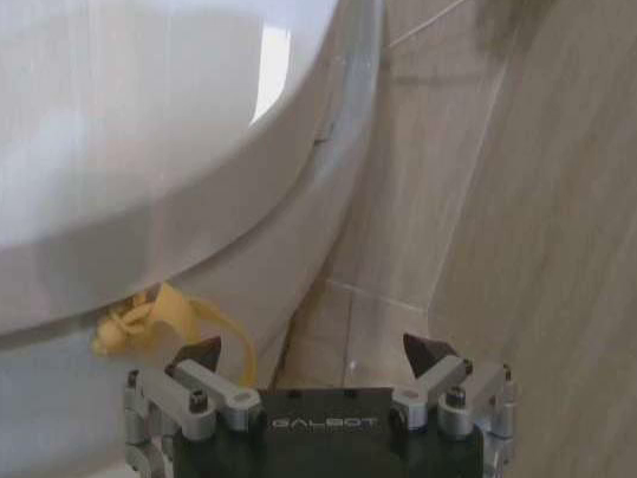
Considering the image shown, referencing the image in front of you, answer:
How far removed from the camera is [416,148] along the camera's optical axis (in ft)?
2.44

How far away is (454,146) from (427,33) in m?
0.16

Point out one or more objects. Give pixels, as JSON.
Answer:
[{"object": "lid", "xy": [95, 96]}, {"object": "yellow strap", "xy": [161, 317]}]

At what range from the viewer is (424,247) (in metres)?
0.81

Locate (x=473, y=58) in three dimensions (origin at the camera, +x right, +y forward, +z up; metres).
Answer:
(0.268, 0.676, 0.236)

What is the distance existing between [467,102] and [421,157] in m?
0.11

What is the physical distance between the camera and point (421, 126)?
72.8 cm

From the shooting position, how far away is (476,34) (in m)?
0.66

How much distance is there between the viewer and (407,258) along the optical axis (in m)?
0.81

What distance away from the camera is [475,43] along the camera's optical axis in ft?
2.19

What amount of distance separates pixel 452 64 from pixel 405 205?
8.41 inches

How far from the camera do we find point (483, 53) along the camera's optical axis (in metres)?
0.67

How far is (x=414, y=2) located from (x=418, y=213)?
0.30 metres

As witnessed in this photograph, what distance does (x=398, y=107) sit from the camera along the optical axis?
2.374 ft

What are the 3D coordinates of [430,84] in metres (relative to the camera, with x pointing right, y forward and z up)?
(0.203, 0.703, 0.211)
